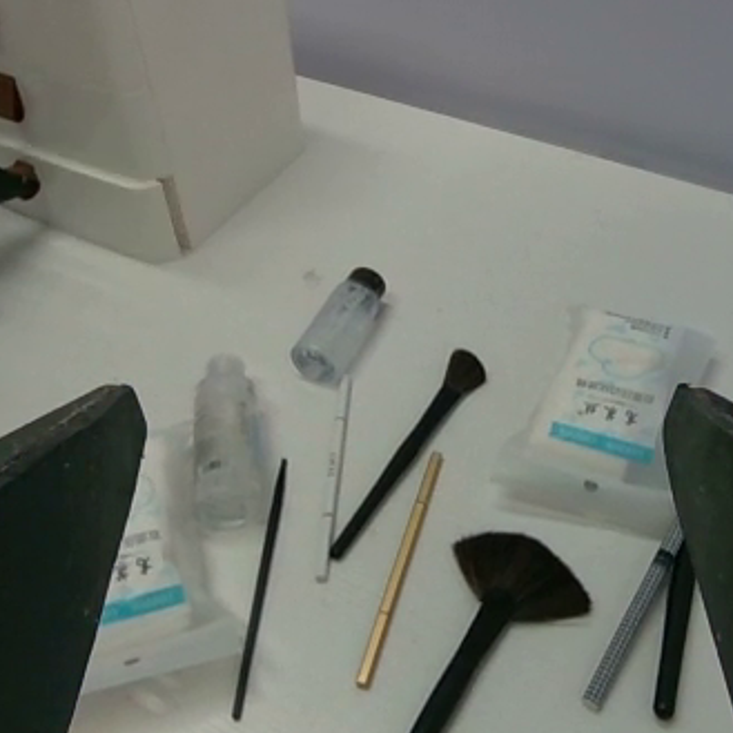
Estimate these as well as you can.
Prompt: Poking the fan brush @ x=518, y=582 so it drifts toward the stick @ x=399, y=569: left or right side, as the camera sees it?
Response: Right

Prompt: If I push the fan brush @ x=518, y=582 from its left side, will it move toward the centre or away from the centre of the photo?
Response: Away from the centre

